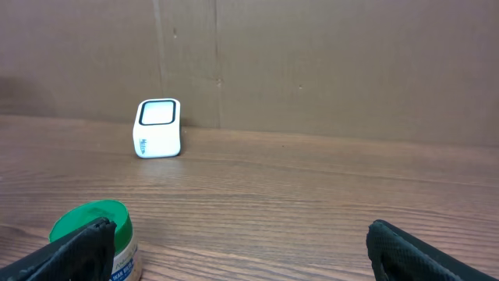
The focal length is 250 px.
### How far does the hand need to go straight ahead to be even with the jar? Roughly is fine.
~0.13 m

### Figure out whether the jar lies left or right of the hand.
left

